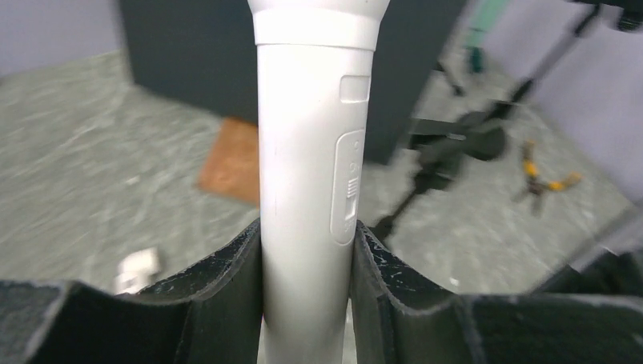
Query: Kindly provide the distance between the spot at pixel (226, 7) and the spot at pixel (558, 99). [inches] Digits only.
Result: 27.5
Query: Kindly provide the distance between the spot at pixel (82, 190) and the spot at pixel (508, 166). [inches] Digits only.
Result: 27.8
Query: Kindly provide the distance between the spot at pixel (162, 225) and the spot at pixel (224, 213). [inches] Digits only.
Result: 3.3
Query: From the camera, how far is the spot at pixel (82, 190) (inches)? Digits only.
Result: 19.3
Query: Depth reading at the spot at pixel (226, 7) (inches)? Digits only.
Result: 17.3
Query: Depth reading at the spot at pixel (162, 225) (inches)? Digits only.
Result: 19.1
Query: distance camera the spot at pixel (508, 166)
[inches] Digits only.
Result: 25.2
Query: How far does the camera sit from the spot at pixel (558, 99) (inches)? Digits only.
Result: 28.8
